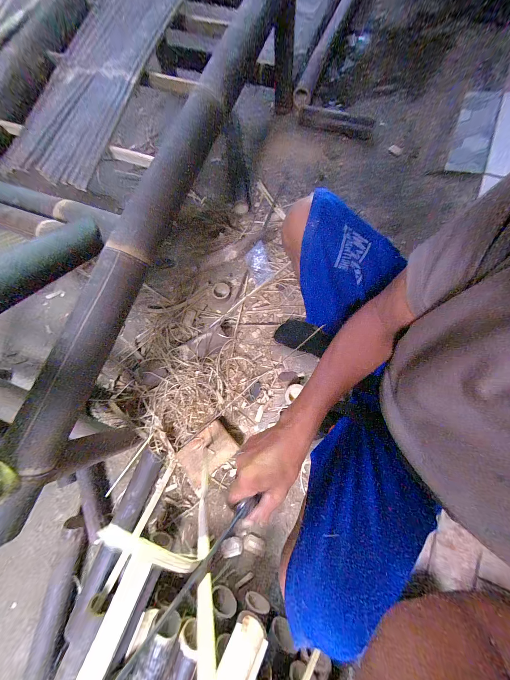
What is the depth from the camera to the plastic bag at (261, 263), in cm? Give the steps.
Edge pixels: (254, 245), (265, 281)
True size across the view ≈ 13.5 cm
Apparent size = √((265 − 254)² + (281 − 245)²) = 38 px
Focal length ≈ 220 px
Distance from the camera = focal length × true size ÷ apparent size = 220 × 13.5 ÷ 38 = 78.2 cm
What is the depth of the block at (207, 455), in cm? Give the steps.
Edge pixels: (184, 473), (230, 432)
True size across the view ≈ 18.7 cm
Apparent size = √((230 − 184)² + (473 − 432)²) = 62 px
Distance from the camera = focal length × true size ÷ apparent size = 220 × 18.7 ÷ 62 = 66.4 cm
